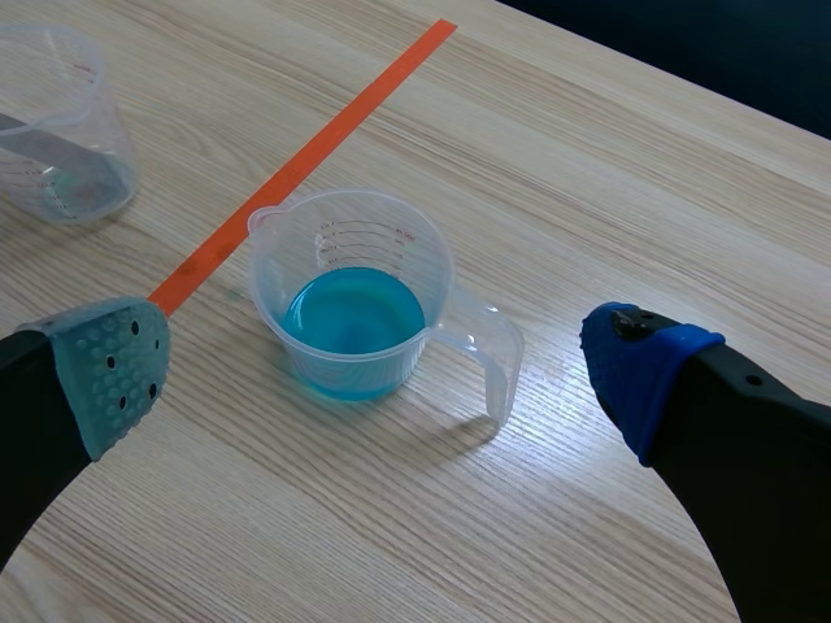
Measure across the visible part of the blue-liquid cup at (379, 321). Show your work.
Real size ≈ 10.9 cm
Opposite edges: (366, 398), (400, 200)
Size in the image = √((400 - 366)² + (398 - 200)²) = 201 px
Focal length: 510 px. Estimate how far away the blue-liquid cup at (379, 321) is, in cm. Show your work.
Distance from the camera = focal length × real size / size in the image = 510 × 10.9 / 201 = 27.7 cm
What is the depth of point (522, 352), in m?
0.31
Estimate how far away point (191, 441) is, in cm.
27.3
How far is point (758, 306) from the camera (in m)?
0.36
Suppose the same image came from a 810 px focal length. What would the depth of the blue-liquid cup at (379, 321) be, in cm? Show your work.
Distance from the camera = focal length × real size / size in the image = 810 × 10.9 / 201 = 43.9 cm
